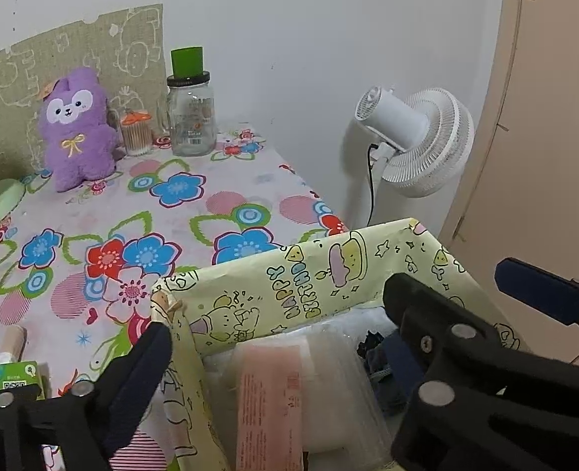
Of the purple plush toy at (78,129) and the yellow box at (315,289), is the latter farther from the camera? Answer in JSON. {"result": false}
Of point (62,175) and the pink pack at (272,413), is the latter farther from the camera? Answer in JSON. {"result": false}
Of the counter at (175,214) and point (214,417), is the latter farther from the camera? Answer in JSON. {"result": false}
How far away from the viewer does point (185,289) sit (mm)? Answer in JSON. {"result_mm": 171}
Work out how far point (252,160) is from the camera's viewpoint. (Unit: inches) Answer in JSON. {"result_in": 19.7}
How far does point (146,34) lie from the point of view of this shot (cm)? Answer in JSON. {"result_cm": 44.7}
